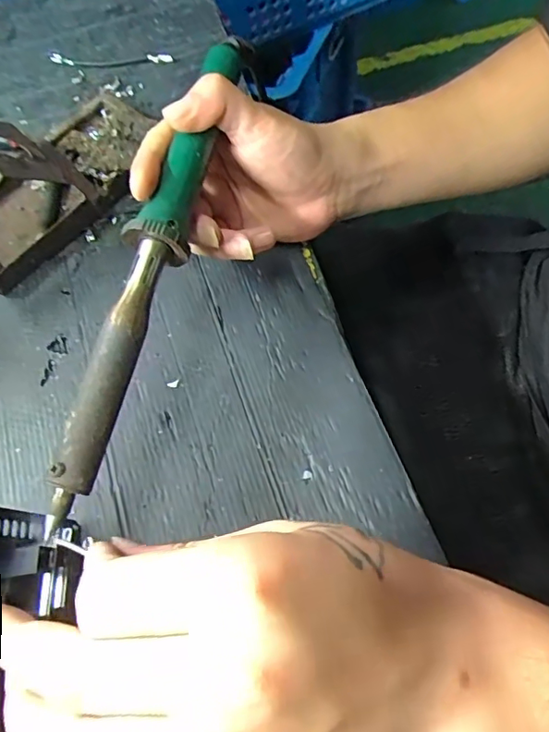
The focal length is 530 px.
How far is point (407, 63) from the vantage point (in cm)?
149.5

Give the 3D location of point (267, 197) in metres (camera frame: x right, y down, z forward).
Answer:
(-0.004, -0.101, 0.320)

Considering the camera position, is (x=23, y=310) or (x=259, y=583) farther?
(x=23, y=310)

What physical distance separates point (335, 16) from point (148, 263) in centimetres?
53.5

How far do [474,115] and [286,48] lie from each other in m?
0.39

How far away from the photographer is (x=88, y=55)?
435 millimetres

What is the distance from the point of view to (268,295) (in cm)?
32.8

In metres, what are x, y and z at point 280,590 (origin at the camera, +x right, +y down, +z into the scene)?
(0.002, 0.063, 0.149)

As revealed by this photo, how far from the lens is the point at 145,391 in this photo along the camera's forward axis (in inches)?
12.08

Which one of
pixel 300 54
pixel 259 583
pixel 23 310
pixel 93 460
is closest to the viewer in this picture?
pixel 259 583

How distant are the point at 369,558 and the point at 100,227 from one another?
0.29 meters

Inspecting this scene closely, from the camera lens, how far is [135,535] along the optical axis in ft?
0.90

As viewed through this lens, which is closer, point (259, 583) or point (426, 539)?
point (259, 583)

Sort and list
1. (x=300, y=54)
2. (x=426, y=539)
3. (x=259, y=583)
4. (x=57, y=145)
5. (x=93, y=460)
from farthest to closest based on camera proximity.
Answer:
1. (x=300, y=54)
2. (x=57, y=145)
3. (x=426, y=539)
4. (x=93, y=460)
5. (x=259, y=583)

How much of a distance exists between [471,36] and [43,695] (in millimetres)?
1794

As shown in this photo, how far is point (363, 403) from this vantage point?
0.29 meters

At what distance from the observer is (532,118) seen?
0.34m

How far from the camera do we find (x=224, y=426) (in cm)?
29.4

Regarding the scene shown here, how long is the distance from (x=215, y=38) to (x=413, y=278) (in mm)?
258

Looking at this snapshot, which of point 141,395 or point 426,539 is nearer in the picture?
point 426,539

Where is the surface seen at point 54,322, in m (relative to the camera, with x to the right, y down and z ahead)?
(-0.138, -0.027, 0.333)

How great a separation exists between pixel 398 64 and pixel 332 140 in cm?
142.5

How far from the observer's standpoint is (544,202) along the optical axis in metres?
0.46
